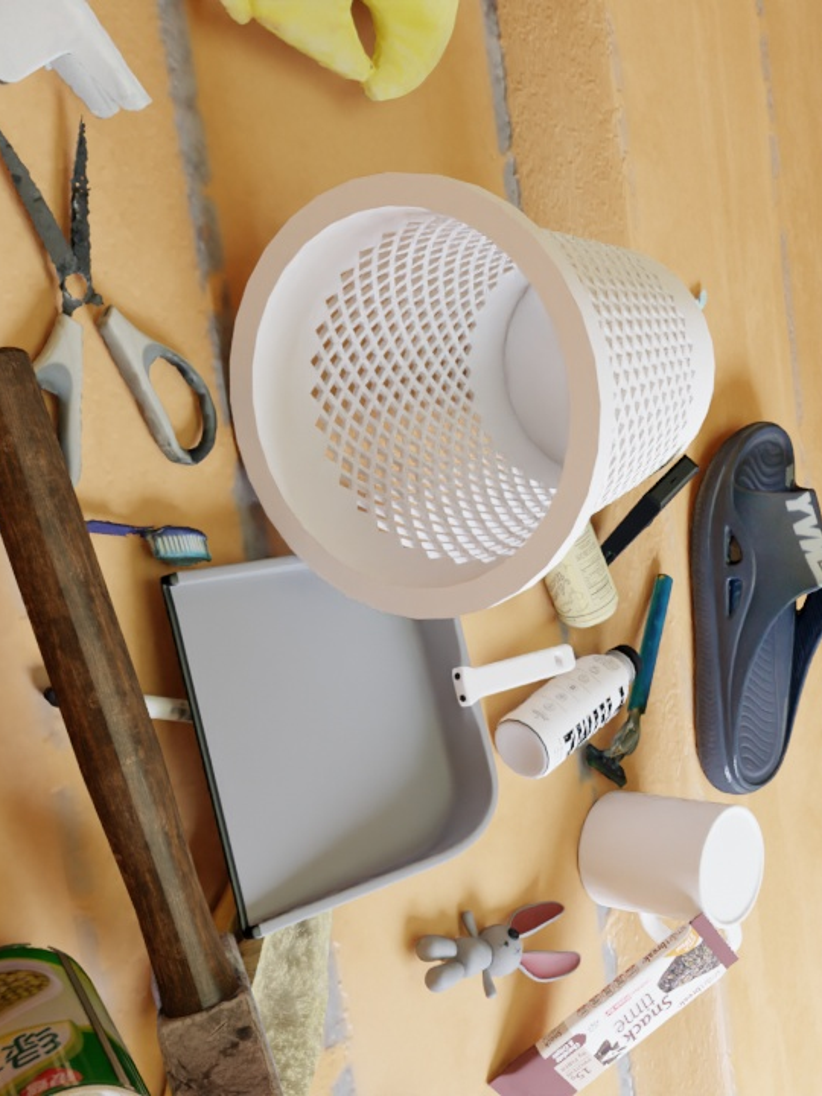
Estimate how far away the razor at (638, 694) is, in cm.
90.4
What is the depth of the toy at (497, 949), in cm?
78.6
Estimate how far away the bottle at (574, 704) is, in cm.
83.6
